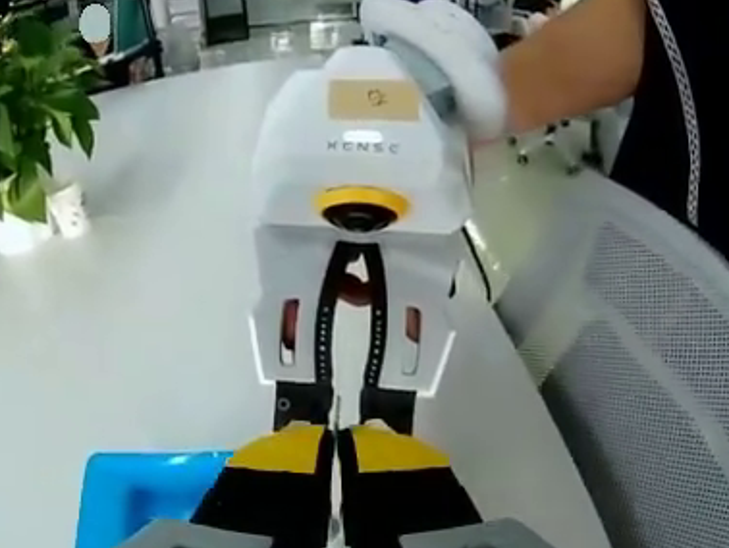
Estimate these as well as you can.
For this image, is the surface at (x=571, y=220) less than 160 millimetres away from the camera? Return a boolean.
false
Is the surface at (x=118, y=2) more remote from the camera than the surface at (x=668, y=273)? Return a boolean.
true
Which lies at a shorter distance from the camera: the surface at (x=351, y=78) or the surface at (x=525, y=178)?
the surface at (x=351, y=78)
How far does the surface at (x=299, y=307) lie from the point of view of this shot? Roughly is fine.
162 millimetres
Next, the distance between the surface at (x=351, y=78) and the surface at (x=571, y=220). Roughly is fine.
286 millimetres
